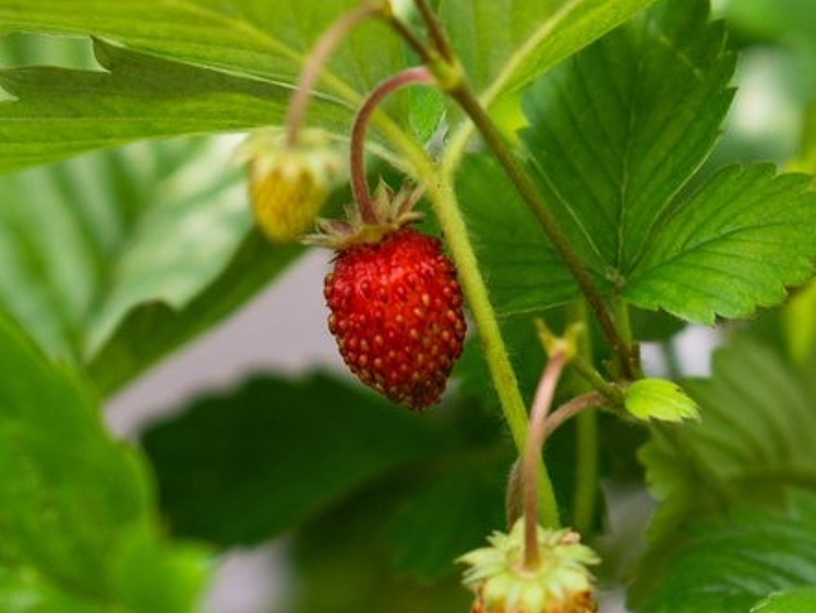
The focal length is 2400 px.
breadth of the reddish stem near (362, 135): 0.1 cm
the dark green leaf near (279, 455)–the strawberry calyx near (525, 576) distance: 9.3 cm
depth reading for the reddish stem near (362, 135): 19.0 cm
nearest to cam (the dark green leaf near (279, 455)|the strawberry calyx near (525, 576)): the strawberry calyx
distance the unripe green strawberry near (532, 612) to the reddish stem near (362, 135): 4.1 cm
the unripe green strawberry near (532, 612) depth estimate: 19.4 cm
